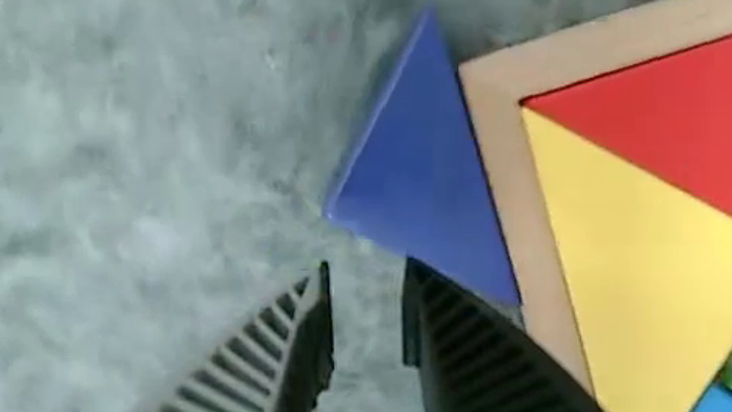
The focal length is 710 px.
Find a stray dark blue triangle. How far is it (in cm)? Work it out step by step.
Location: (417, 159)
Edges: (327, 196), (480, 154)
Apparent span = sqrt((480 - 327)**2 + (196 - 154)**2) = 159 px
Real span ~ 3.2 cm
Distance from the camera = focal length * real span / apparent span = 710 * 3.2 / 159 = 14.3 cm
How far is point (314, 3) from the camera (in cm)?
14.3
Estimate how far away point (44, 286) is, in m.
0.155
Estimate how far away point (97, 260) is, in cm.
15.3
